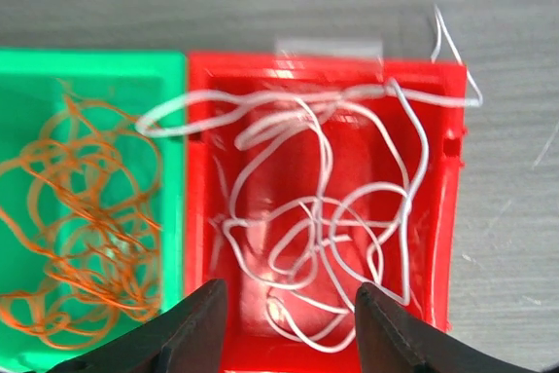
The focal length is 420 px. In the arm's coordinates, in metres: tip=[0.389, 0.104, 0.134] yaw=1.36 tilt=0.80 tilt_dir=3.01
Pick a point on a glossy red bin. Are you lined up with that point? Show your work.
Glossy red bin: at (271, 364)
Going straight down, the gripper lands at: (305, 254)
Error right in the picture: about -0.018 m
Error up in the picture: about -0.061 m
Picture right, in the arm's axes = (cos(yaw), sin(yaw)) = (cos(1.36), sin(1.36)) = (0.209, 0.978)
Picture up, in the arm's axes = (-sin(yaw), cos(yaw)) = (-0.978, 0.209)
Move = error right * picture right + error up * picture up = -0.018 * (0.209, 0.978) + (-0.061) * (-0.978, 0.209) = (0.056, -0.030) m
New position = tip + move = (0.389, 0.104) + (0.056, -0.030) = (0.445, 0.074) m
Distance to move = sqrt(0.056^2 + (-0.030)^2) = 0.064 m
Lined up (within 0.02 m)? 0.064 >= 0.02, so no
